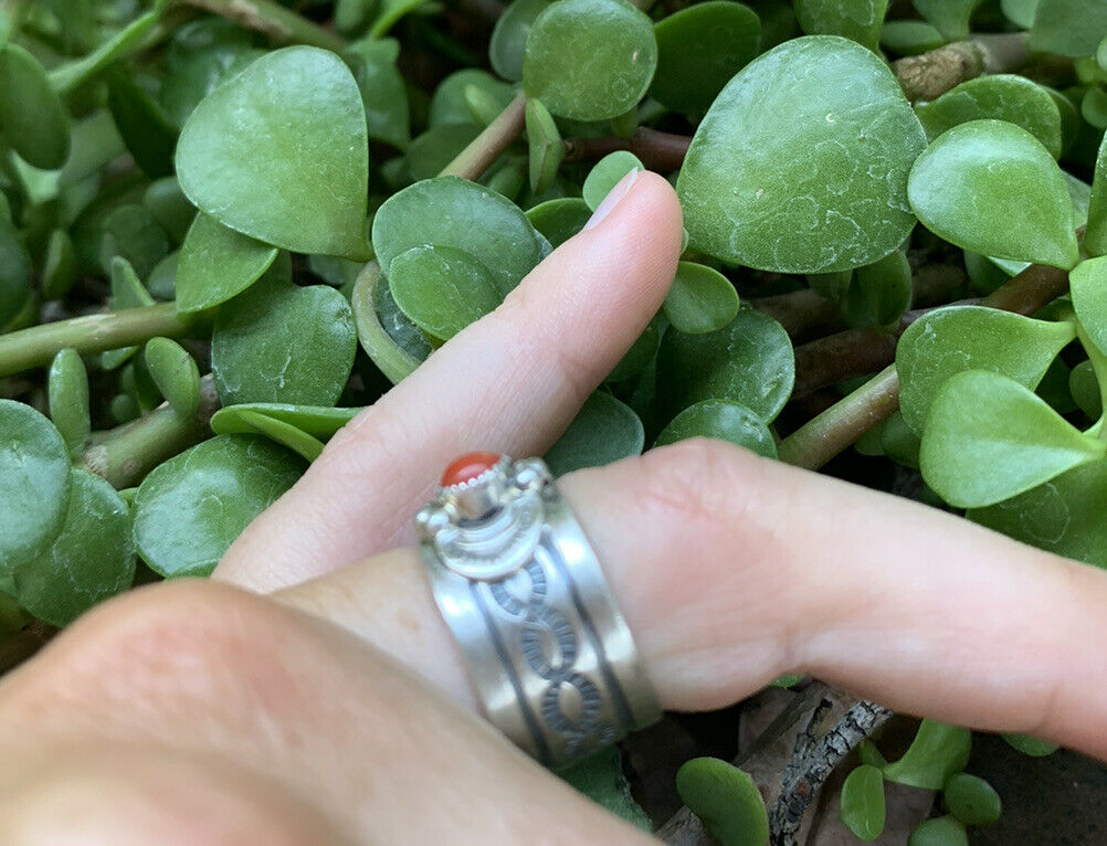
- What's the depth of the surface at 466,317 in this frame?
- About 15.2 cm.
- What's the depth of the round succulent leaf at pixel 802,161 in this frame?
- About 15.2 cm.
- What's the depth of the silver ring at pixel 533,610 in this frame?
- About 12.9 cm.
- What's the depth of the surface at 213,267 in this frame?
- About 16.8 cm.
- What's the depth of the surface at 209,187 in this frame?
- About 16.4 cm.
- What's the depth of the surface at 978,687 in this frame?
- About 13.4 cm.
